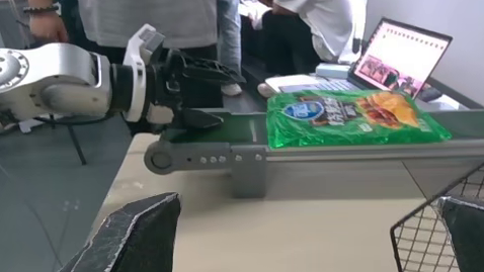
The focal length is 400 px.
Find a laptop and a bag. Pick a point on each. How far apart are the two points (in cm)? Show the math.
Laptop: pixel (401, 56), depth ≈ 108.5 cm
Bag: pixel (309, 117), depth ≈ 53.7 cm
Gap across the image ≈ 37.4 cm
Depth gap = 108.5 - 53.7 = 54.8 cm
Straight-line distance = √(gap across the image² + depth gap²) = √(37.4² + 54.8²) = 66.3 cm
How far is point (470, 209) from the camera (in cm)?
9.1
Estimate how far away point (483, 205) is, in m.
0.088
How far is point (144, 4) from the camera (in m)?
0.987
